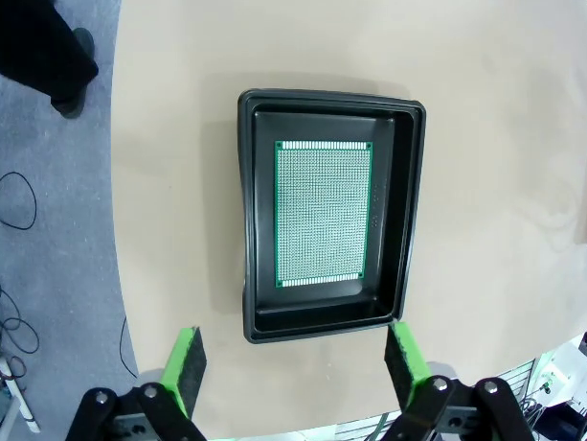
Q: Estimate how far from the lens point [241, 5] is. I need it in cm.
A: Close to 21.6 cm.
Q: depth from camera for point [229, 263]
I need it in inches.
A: The camera is 10.6 in from point [229, 263].
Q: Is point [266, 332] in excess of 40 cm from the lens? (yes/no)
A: No
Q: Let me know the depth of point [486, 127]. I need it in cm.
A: Maybe 29.5 cm.
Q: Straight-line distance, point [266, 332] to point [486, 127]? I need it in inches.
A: It comes to 11.0 in.
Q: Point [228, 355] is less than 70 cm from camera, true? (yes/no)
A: Yes
